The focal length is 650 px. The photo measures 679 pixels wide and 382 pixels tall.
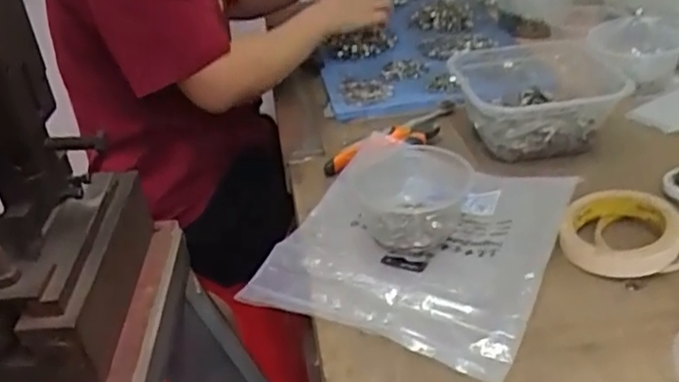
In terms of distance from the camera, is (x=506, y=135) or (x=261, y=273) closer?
(x=261, y=273)

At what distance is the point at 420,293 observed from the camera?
0.549m

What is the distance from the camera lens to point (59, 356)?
0.512m

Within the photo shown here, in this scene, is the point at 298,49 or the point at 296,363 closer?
the point at 298,49

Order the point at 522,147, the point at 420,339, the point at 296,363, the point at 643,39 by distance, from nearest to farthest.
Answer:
the point at 420,339
the point at 522,147
the point at 643,39
the point at 296,363

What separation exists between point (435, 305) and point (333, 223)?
0.480 ft

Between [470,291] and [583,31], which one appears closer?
[470,291]

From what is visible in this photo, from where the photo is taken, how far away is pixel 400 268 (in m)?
0.581

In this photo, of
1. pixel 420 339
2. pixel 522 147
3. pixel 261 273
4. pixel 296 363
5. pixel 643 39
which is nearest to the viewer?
pixel 420 339

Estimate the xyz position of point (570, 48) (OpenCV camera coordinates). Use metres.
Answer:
(0.315, -0.194, 0.891)

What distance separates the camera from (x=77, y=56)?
0.881 meters

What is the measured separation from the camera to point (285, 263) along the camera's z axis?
59.5cm

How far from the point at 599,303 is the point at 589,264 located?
0.129 ft

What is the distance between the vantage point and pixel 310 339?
1354mm

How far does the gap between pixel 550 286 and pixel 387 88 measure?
0.440 metres

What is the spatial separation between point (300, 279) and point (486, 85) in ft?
1.470

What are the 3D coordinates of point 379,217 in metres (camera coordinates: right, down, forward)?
(0.039, 0.026, 0.627)

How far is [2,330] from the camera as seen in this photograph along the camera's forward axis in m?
0.507

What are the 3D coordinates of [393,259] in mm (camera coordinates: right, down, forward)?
(49, 62, 590)

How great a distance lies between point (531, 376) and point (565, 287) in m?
0.100

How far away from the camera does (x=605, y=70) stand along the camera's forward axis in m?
0.920

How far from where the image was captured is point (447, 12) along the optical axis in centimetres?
102.8

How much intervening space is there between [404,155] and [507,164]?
5.60 inches
